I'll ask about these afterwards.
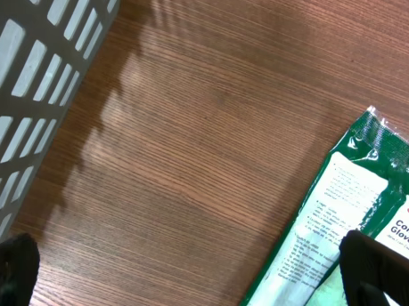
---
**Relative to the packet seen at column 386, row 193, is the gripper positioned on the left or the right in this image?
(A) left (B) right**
A

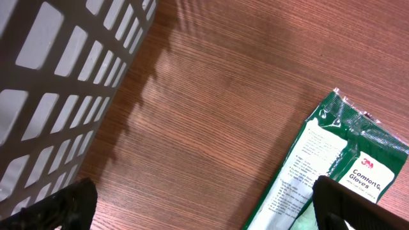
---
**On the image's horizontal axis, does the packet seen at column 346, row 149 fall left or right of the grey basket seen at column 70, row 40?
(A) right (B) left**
A

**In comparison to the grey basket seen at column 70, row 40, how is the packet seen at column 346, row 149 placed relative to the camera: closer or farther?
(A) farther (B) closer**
A

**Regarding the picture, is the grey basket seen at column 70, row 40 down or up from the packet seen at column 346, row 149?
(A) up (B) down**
A

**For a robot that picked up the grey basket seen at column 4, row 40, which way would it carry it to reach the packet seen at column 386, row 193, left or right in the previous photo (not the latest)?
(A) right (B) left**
A

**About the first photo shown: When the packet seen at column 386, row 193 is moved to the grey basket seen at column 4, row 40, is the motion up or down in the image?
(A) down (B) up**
B

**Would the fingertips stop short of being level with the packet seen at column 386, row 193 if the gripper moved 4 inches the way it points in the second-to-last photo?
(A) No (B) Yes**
B

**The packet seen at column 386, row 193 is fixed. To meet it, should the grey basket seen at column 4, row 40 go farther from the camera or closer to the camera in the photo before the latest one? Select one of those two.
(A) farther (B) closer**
A

